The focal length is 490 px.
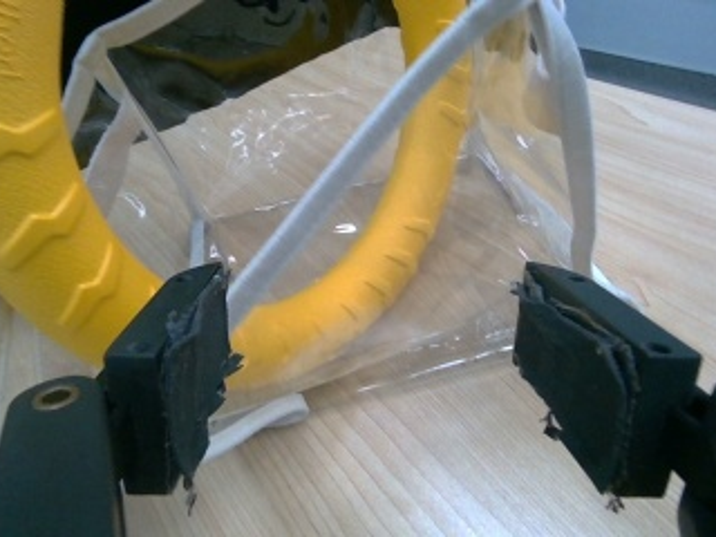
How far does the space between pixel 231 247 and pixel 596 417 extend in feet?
1.079

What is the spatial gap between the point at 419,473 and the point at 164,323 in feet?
0.637

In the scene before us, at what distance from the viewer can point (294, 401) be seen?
264mm

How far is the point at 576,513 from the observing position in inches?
8.49

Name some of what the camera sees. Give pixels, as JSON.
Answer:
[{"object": "matt yellow ring", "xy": [1, 168]}]

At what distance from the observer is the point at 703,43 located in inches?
57.82

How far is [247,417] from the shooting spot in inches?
10.15

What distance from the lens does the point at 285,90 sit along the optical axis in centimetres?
56.1

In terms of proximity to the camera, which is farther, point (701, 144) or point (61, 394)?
point (701, 144)

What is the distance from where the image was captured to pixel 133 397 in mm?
67

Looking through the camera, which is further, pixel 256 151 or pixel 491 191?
pixel 256 151

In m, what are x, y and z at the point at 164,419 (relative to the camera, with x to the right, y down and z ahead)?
(-0.028, 0.022, 0.069)

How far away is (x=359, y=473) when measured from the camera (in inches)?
9.46

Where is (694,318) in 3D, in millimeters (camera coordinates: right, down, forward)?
(185, 28, 277)

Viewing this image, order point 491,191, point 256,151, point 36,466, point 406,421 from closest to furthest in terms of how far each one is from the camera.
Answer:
point 36,466 < point 406,421 < point 491,191 < point 256,151

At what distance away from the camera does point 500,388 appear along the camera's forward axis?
0.263 m

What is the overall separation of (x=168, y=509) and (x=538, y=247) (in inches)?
10.60

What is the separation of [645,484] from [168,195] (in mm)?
439
